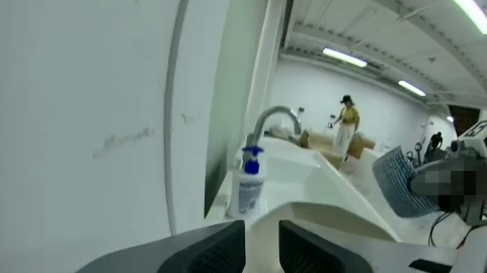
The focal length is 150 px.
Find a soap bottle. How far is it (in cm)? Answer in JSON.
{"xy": [247, 177], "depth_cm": 30.0}
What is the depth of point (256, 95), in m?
1.662
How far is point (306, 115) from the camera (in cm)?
391.0
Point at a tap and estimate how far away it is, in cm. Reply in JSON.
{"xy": [253, 138], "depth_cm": 47.4}
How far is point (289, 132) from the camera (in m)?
3.566
